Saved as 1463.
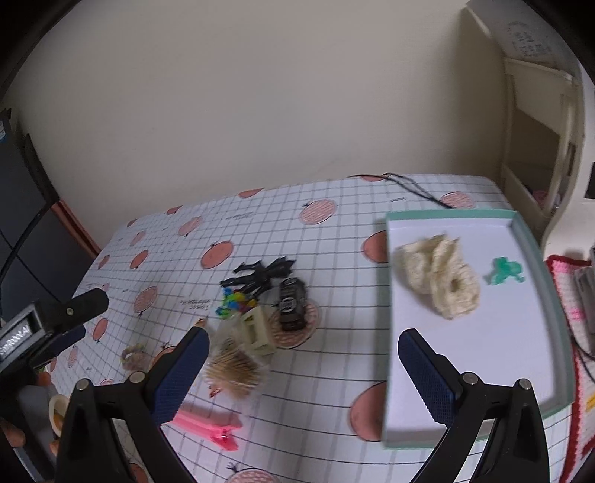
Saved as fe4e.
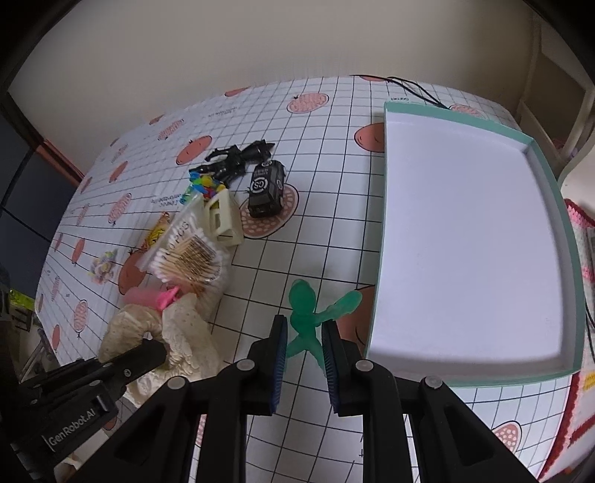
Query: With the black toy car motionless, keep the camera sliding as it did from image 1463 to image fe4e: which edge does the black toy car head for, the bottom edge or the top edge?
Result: The top edge.
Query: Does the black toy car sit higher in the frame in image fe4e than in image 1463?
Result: Yes.
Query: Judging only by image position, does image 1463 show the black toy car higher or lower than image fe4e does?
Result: Lower.
